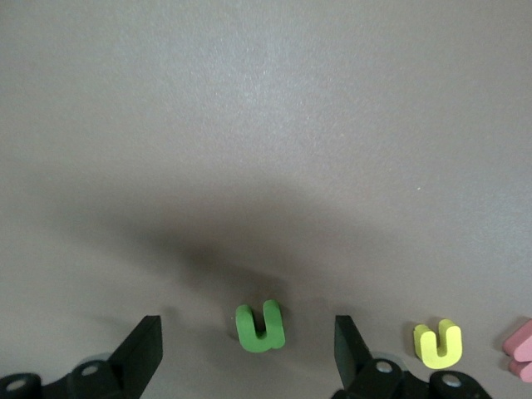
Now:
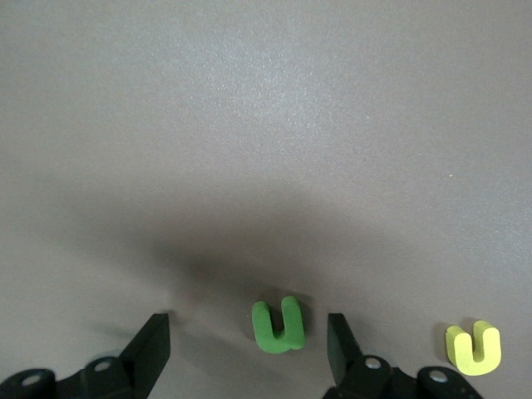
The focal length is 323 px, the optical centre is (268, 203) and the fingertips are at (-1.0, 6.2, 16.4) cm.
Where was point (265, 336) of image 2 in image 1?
[248, 336]
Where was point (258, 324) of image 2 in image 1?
[241, 326]
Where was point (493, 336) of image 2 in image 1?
[455, 333]
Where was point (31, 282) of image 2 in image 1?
[31, 276]
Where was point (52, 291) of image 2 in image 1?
[52, 285]
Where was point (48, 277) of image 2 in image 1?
[48, 271]
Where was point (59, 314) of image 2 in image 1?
[58, 307]
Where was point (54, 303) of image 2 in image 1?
[53, 297]
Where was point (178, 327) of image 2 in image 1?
[172, 321]
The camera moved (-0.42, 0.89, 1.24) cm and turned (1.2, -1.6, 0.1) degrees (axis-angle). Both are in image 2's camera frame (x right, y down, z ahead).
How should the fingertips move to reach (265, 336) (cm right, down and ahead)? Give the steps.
Same point in image 1: (248, 336)
Lens distortion: small
Corrected for the turn = (248, 336) rotated by (-1.2, 1.6, -0.1) degrees = (257, 344)
Parallax in x = 257 - 265 = -8 px, too small to triangulate
Depth by eye: about 15.1 cm
Right of the camera = (x - centre x) * depth / focal length = (265 - 268) * 15.1 / 323 = -0.1 cm
Down from the camera = (y - centre y) * depth / focal length = (336 - 203) * 15.1 / 323 = 6.2 cm
From the fingertips = (right, down, depth) - fingertips = (-0.1, 6.2, 15.1) - (-1.0, 6.2, 16.4) = (0.9, 0.0, -1.3) cm
Would the fingertips close on that exact spot? yes
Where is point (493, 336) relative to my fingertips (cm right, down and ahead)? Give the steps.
Same point in image 1: (455, 333)
Lens distortion: small
Corrected for the turn = (455, 333) rotated by (-1.2, 1.6, -0.1) degrees = (469, 343)
Parallax in x = 469 - 493 = -24 px
Pixels from centre = 469 - 268 = 201 px
Depth = (focal length * move right - pixels from centre * move ahead) / parallax = (323 * (-0.42) - 201 * 1.24) / (-24) = (-135.66 - 249.24) / (-24) = -384.9 / (-24) = 16.0 cm
Right of the camera: about 11.3 cm
Down from the camera: about 6.7 cm
From the fingertips = (right, down, depth) - fingertips = (11.3, 6.7, 16.0) - (-1.0, 6.2, 16.4) = (12.3, 0.5, -0.4) cm
Would the fingertips close on that exact spot? no
